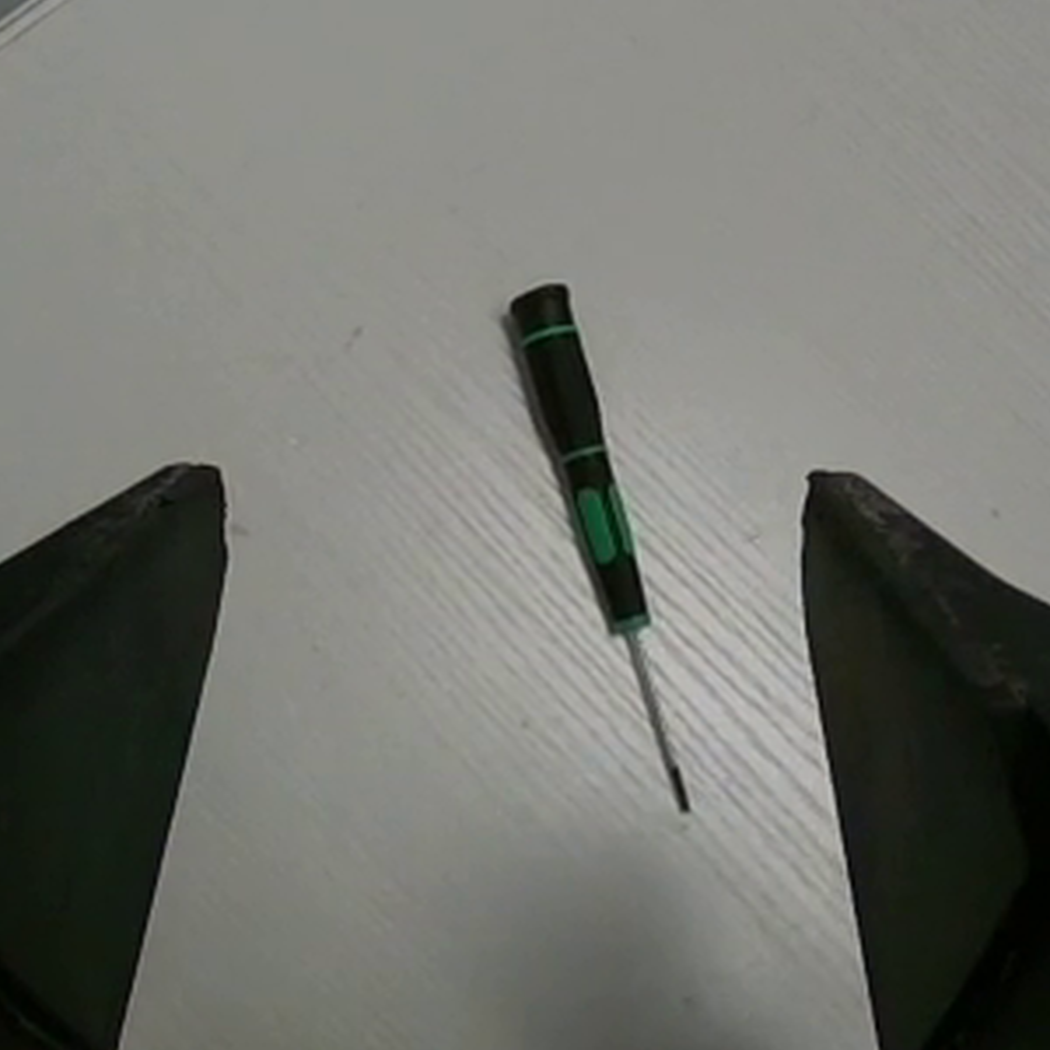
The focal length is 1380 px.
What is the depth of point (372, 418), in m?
0.386
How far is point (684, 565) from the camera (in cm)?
38.6
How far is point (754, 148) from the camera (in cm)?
43.1
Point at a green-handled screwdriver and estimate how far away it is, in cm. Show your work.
Location: (547, 327)
Opposite edges: (535, 292), (672, 795)
Apparent size = √((672 - 535)² + (795 - 292)²) = 521 px
True size ≈ 14.2 cm
Distance from the camera = focal length · true size / apparent size = 1380 · 14.2 / 521 = 37.6 cm
